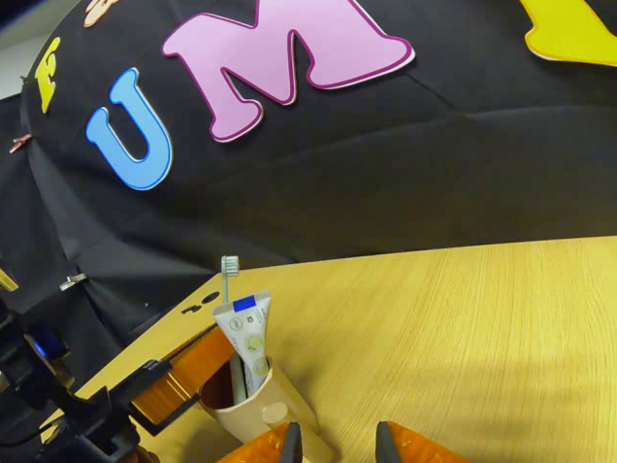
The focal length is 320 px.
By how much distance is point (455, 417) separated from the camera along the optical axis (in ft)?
0.60

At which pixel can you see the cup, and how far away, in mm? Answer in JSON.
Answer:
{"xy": [255, 409], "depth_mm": 184}

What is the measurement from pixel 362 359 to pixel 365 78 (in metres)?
0.40

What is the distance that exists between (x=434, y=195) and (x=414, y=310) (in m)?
0.20

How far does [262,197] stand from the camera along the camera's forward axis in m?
0.59

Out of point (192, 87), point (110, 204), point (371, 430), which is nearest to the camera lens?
point (371, 430)

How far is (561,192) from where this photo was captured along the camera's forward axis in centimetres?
32.1

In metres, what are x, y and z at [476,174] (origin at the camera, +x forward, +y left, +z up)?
(0.377, -0.225, 0.098)

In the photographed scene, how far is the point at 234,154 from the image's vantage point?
544 millimetres

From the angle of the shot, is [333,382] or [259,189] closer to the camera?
[333,382]

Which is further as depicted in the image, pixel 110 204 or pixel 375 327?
pixel 110 204

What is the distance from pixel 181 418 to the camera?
315 millimetres

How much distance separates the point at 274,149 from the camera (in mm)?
503

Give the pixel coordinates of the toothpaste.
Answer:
[246,335]

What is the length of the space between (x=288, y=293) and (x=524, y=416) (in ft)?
1.48

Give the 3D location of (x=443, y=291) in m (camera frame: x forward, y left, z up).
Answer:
(0.363, -0.173, -0.083)

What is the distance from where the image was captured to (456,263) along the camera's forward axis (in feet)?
1.35

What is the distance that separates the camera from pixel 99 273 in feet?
3.10

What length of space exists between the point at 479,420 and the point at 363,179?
1.296ft
